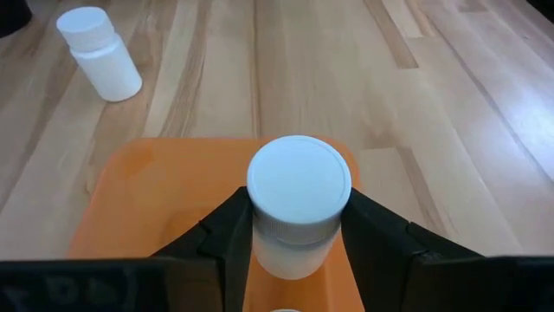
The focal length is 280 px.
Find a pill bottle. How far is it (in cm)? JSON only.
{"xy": [298, 204], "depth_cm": 8.7}
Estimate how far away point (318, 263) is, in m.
0.12
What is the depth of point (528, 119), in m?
0.24
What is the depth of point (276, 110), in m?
0.25
